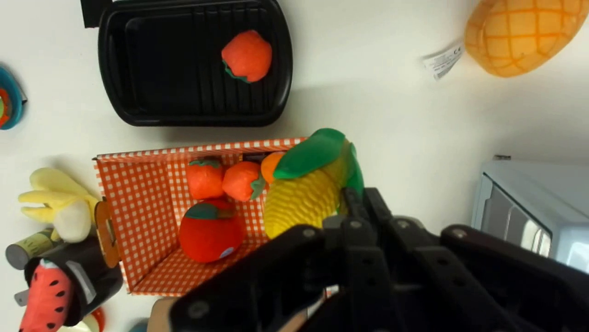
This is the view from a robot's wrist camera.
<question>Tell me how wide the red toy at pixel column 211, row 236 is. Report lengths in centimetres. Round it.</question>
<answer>8 centimetres</answer>
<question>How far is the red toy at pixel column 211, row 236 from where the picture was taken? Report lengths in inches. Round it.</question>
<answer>16 inches</answer>
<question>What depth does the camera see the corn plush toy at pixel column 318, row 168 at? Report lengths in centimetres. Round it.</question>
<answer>18 centimetres</answer>
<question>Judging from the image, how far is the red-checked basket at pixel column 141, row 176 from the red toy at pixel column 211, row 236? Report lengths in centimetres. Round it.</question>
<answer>13 centimetres</answer>
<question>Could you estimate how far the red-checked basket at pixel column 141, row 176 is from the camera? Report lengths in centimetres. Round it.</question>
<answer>44 centimetres</answer>
